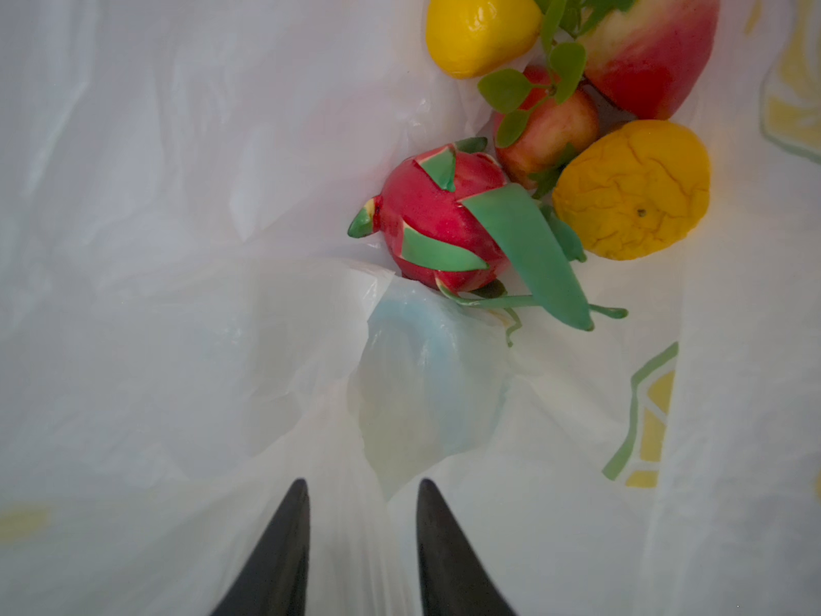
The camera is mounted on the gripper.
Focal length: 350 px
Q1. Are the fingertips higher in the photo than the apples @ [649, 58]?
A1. No.

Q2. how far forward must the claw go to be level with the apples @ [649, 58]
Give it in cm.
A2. Looks like 13.4 centimetres.

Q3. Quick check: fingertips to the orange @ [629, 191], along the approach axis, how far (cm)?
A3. It's 10.3 centimetres.

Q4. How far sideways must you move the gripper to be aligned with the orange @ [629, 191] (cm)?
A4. Best guess: 12.5 centimetres right.

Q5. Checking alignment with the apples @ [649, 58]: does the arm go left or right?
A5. Right, as far as I can tell.

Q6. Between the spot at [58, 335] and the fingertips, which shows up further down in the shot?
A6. The fingertips are further down in the shot.

